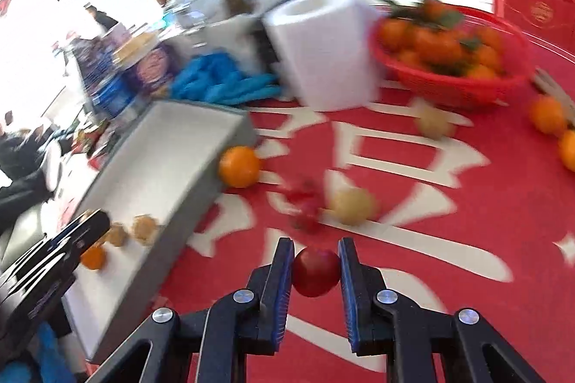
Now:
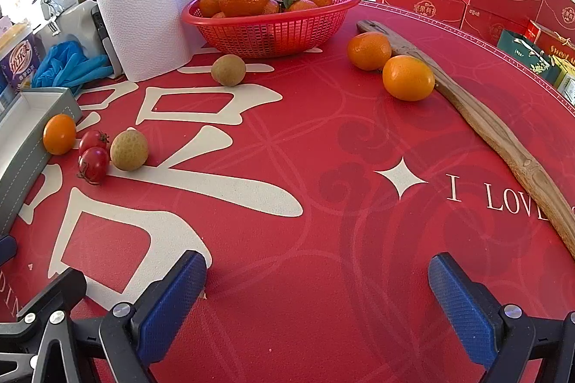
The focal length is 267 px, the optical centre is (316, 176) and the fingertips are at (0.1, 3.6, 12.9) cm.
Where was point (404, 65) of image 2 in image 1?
out of view
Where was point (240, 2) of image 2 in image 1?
[438, 49]
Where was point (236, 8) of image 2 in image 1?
[433, 54]
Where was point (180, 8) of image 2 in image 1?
[366, 41]
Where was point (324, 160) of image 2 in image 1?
[523, 231]
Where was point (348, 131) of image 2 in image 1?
[536, 202]
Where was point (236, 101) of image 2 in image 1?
[442, 157]
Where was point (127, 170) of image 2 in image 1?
[349, 223]
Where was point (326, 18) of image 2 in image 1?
[516, 80]
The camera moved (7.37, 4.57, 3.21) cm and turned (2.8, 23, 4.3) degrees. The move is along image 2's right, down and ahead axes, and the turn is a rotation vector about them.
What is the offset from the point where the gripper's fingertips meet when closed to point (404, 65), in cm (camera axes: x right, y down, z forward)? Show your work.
Same point in image 1: out of view, so can't triangulate
Depth: about 16.2 cm
Right of the camera: about 5.9 cm
Down from the camera: about -7.5 cm
From the fingertips = (right, down, depth) - fingertips = (5.9, -7.5, 16.2) - (0.1, 3.6, 12.9) = (5.8, -11.1, 3.3) cm
Would the fingertips close on that exact spot? no
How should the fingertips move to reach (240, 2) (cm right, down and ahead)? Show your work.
Same point in image 1: (438, 49)
Lens distortion: too large to triangulate
Depth: about 17.9 cm
Right of the camera: about -6.2 cm
Down from the camera: about -14.4 cm
From the fingertips = (right, down, depth) - fingertips = (-6.2, -14.4, 17.9) - (0.1, 3.6, 12.9) = (-6.3, -18.0, 5.0) cm
Would the fingertips close on that exact spot? no
